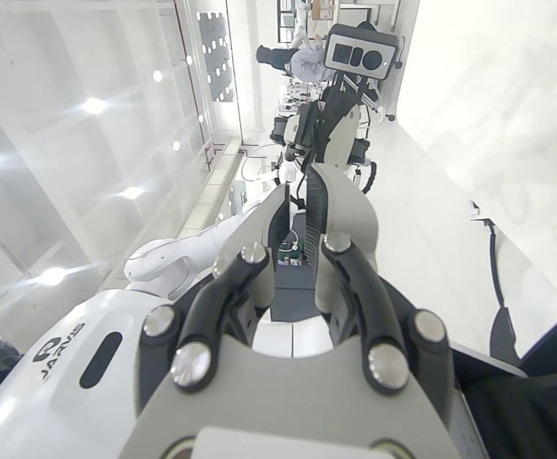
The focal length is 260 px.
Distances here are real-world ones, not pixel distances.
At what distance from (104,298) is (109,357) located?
0.359ft

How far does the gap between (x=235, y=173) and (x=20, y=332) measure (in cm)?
485.4

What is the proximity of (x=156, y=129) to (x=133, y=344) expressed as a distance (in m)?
6.319

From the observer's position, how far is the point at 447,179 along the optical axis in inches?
59.58

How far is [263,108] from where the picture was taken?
263.46 inches

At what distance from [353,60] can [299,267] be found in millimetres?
4960

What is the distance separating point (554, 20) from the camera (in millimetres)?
209

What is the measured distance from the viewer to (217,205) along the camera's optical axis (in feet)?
22.405

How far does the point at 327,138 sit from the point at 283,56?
2828mm

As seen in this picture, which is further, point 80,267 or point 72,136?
point 80,267

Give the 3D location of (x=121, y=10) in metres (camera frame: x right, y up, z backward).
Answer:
(-3.033, 4.233, -4.466)

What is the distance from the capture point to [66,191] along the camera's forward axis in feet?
14.693

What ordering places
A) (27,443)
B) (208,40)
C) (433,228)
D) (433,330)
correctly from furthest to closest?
(208,40)
(433,228)
(27,443)
(433,330)

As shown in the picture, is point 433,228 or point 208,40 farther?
point 208,40

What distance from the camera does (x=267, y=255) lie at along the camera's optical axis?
0.086m

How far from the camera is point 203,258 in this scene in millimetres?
578

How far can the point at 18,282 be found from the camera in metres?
4.401

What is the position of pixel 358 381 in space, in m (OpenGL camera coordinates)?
(0.018, -0.032, -0.063)

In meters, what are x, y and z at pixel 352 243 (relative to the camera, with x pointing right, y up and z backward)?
(0.024, -0.003, -0.083)

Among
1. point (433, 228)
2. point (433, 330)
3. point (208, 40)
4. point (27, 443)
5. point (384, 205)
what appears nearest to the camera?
point (433, 330)

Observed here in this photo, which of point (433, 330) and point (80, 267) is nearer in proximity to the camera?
point (433, 330)

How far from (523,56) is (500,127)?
82mm

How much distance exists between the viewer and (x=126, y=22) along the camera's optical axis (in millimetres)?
4638
